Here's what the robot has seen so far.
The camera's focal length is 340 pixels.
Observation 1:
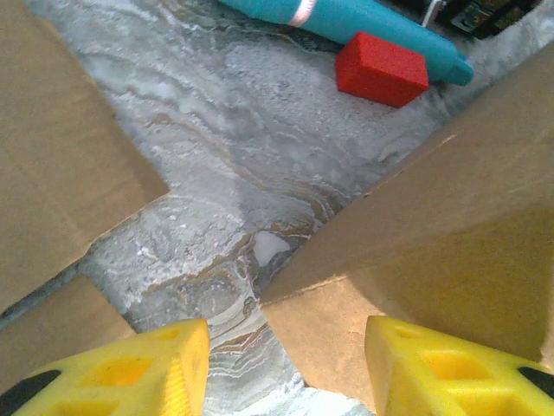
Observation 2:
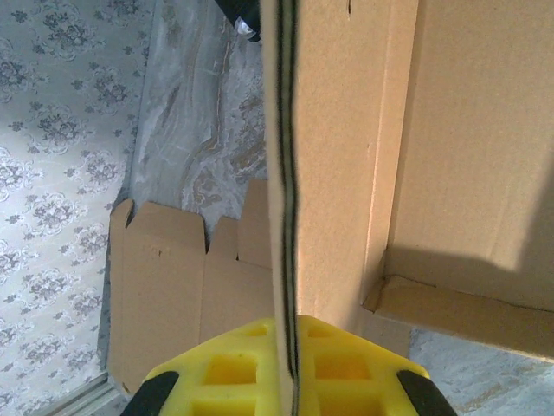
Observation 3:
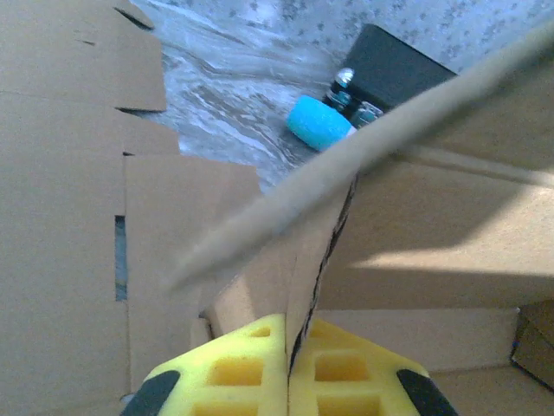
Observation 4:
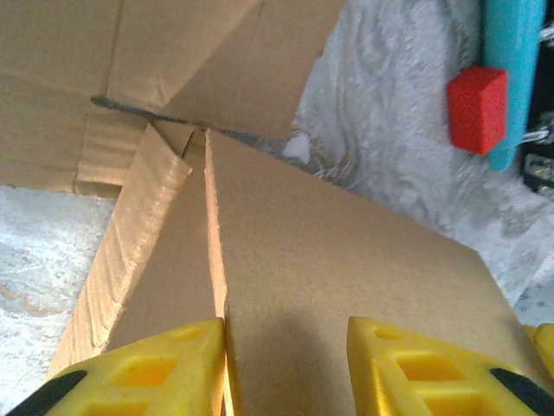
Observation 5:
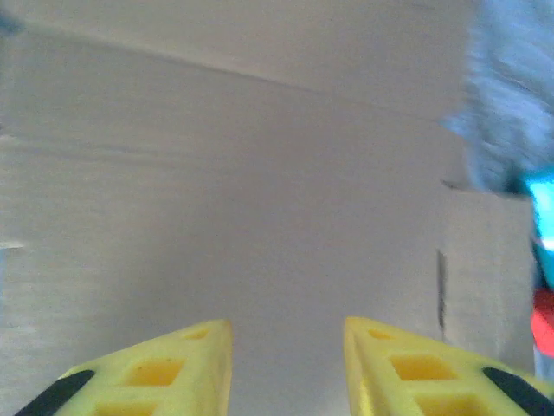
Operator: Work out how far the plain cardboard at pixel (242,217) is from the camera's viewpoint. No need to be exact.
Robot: That's 22cm.
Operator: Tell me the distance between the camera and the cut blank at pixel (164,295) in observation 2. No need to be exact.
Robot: The camera is 49cm from the cut blank at pixel (164,295) in observation 2.
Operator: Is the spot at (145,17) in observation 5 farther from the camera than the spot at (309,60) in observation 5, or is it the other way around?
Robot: The spot at (309,60) in observation 5 is farther.
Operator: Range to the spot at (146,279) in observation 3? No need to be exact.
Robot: About 21cm.
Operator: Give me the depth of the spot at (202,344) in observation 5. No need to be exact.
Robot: Roughly 7cm.
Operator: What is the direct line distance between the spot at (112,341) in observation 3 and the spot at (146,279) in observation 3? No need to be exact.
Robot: Around 4cm, point to point.
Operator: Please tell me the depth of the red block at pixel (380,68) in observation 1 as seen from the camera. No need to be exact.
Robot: 23cm from the camera.
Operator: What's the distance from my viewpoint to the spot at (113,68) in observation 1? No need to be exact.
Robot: 18cm from the camera.
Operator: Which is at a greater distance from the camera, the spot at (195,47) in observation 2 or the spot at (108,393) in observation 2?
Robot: The more distant is the spot at (108,393) in observation 2.
